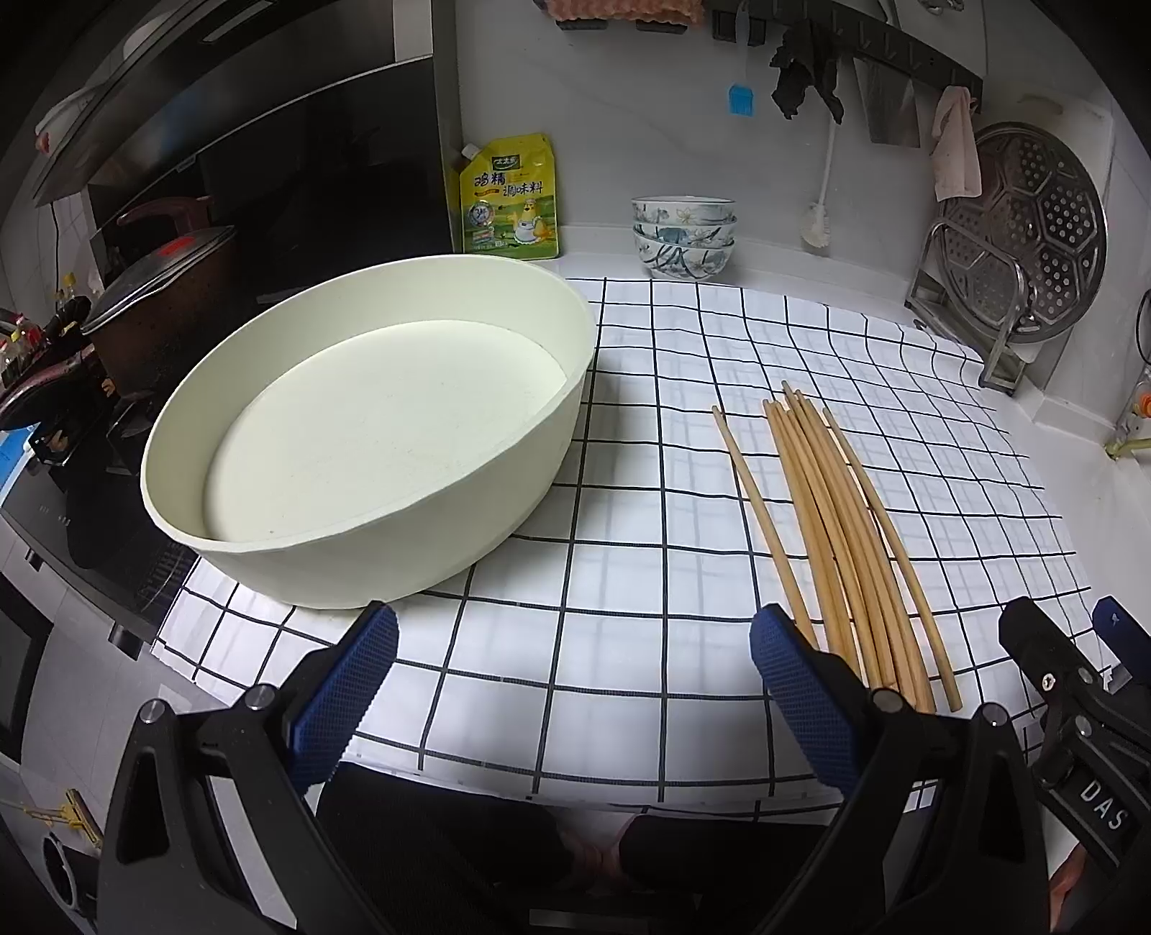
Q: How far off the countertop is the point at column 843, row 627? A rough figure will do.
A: Its height is 0mm.
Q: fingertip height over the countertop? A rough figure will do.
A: I'd estimate 66mm.
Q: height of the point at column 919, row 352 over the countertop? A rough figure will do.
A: Its height is 17mm.
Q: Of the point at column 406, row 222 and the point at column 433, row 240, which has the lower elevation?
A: The point at column 433, row 240 is lower.
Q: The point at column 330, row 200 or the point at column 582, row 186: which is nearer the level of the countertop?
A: The point at column 582, row 186 is lower.
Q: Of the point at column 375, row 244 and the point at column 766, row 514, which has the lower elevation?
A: It's the point at column 766, row 514.
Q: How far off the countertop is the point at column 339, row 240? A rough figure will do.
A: It's 65mm up.
